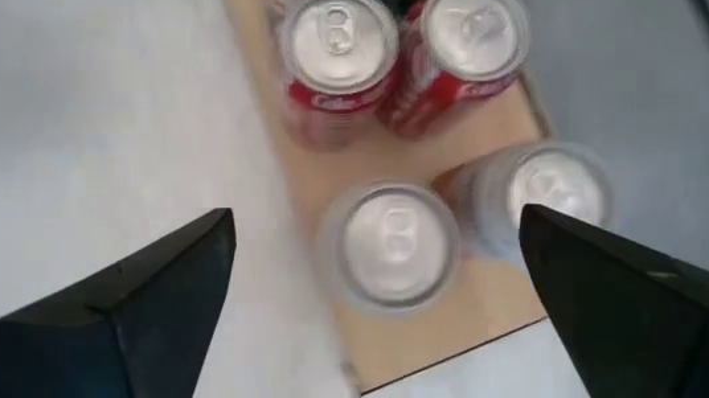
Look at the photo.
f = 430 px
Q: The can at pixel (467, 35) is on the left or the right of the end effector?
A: From what I can see, right.
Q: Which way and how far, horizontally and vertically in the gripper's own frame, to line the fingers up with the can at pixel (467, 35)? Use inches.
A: It's 2.0 in right and 1.6 in up in the gripper's frame.
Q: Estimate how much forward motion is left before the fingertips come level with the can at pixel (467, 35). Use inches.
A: 4.4 in ahead.
